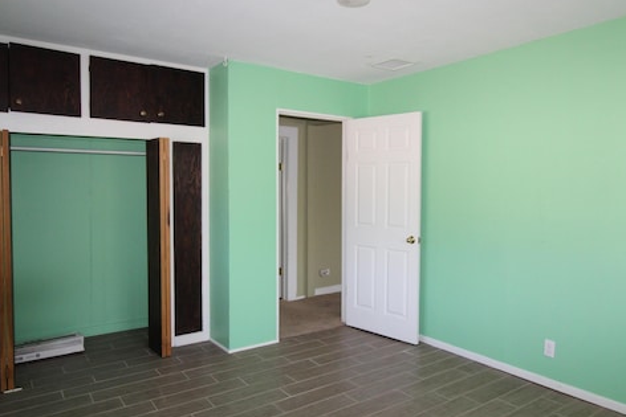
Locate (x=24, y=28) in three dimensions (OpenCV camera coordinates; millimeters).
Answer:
(-1960, -1227, 3238)

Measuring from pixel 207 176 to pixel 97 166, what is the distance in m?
1.04

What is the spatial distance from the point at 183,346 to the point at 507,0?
12.1 feet

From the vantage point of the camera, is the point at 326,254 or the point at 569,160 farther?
the point at 326,254

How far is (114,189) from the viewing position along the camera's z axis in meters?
4.54

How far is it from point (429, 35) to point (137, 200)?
3.09m

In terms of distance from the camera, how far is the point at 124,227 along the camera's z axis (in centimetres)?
461

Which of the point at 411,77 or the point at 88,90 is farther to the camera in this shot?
the point at 411,77

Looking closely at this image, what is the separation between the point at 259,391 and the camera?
11.1 feet

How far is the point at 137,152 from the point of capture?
452 centimetres

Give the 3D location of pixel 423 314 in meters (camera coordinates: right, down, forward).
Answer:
(1.03, 0.99, 4.41)

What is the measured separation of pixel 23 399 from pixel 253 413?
158cm

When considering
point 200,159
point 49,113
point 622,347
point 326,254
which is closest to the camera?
point 622,347

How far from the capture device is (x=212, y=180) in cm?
434

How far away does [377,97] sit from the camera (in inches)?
191

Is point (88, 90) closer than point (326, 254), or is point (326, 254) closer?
point (88, 90)

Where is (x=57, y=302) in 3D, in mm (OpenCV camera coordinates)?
(-2293, 846, 4293)

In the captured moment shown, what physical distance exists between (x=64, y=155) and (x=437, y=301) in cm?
360

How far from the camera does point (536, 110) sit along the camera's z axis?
3.46 meters

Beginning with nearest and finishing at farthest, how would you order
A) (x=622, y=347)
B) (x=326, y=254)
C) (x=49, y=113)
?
(x=622, y=347), (x=49, y=113), (x=326, y=254)

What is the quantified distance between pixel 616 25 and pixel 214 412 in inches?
140

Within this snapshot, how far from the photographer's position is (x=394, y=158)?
4387 millimetres

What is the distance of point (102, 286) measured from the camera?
453 cm
